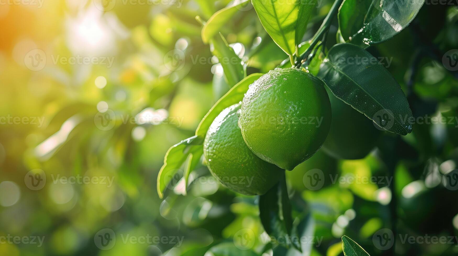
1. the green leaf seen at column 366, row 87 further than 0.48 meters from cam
No
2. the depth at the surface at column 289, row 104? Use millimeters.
281
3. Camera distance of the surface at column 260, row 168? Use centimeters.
32.2
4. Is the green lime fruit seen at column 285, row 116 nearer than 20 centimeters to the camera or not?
No
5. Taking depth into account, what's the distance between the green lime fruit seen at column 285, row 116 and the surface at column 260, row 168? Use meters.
0.056
